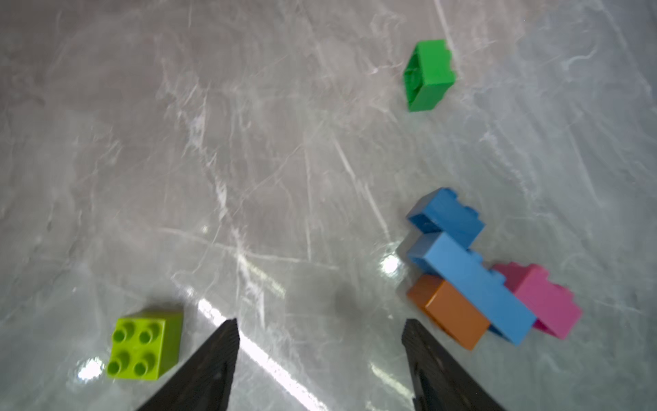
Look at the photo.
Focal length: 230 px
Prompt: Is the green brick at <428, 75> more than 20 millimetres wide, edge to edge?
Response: Yep

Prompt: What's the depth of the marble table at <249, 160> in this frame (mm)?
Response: Looks like 180 millimetres.

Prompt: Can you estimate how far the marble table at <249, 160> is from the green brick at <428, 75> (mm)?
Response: About 139 millimetres, straight-line.

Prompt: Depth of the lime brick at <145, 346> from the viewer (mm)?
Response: The lime brick at <145, 346> sits about 141 millimetres away.

